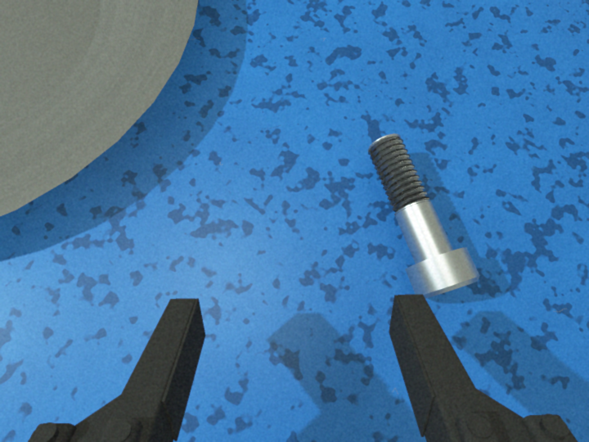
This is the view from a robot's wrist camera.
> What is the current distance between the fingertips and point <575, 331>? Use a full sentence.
Point <575, 331> lies roughly 12.3 cm from the fingertips.
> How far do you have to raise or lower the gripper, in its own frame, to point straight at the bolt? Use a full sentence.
In the wrist view, the vertical jog that puts the tool tip in line with the bolt is 1.2 cm up.
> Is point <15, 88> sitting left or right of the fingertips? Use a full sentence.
With the gripper as reference, point <15, 88> sits to the left.
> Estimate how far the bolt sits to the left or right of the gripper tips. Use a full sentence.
The left-right offset of the bolt with respect to the end effector is 4.9 cm right.
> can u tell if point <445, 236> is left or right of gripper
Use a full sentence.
Relative to the end effector, point <445, 236> falls on the right.
